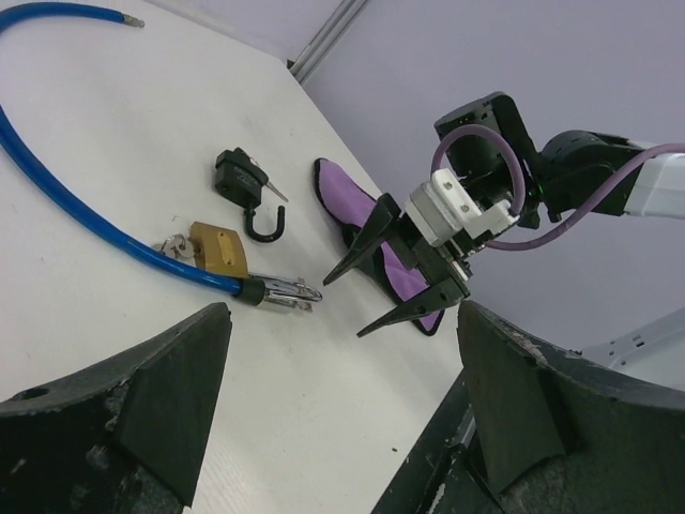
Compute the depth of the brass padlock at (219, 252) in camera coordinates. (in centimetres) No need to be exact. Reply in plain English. The brass padlock at (219, 252) is at a depth of 37 centimetres.
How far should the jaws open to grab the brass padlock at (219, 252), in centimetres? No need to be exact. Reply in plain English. Side to side, the width of the brass padlock at (219, 252) is about 5 centimetres.
